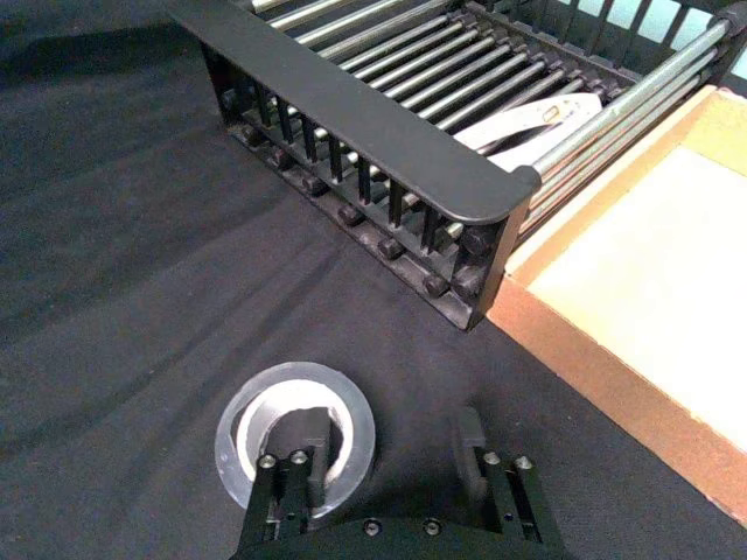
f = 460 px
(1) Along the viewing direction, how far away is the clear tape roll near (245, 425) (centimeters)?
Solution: About 17.5 centimeters.
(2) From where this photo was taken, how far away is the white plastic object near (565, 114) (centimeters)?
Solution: About 24.3 centimeters.
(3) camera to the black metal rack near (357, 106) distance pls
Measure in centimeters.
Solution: About 18.1 centimeters.
